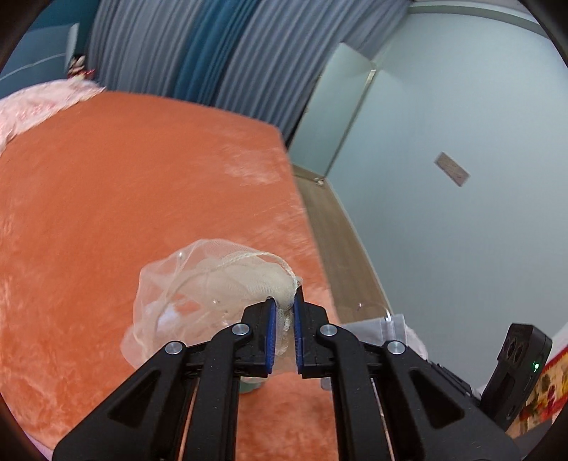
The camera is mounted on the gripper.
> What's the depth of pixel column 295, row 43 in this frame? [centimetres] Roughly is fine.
131 cm
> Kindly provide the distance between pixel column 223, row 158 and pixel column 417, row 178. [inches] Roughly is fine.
44 in
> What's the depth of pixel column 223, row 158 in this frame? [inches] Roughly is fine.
31 in
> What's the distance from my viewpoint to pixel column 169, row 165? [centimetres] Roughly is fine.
62 cm
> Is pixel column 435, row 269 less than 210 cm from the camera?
yep
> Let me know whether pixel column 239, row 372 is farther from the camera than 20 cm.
nope
